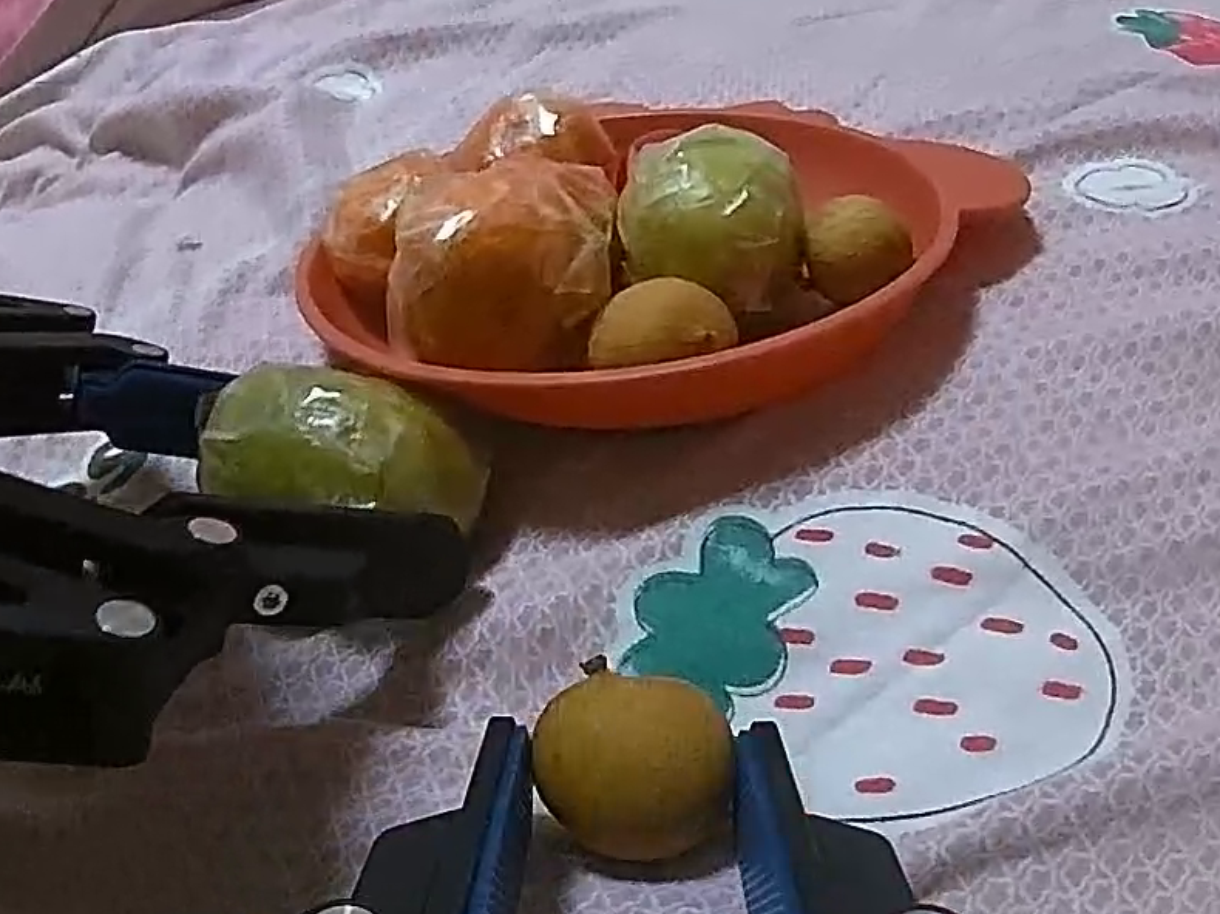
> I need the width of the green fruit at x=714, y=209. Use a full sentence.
From the image, the width of the green fruit at x=714, y=209 is estimated at 3.6 centimetres.
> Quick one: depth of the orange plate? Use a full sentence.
Measured from the camera, the orange plate is 18.5 centimetres away.
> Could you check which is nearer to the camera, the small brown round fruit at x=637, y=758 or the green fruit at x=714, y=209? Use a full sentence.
Measured from the camera, the closer of the small brown round fruit at x=637, y=758 and the green fruit at x=714, y=209 is the small brown round fruit.
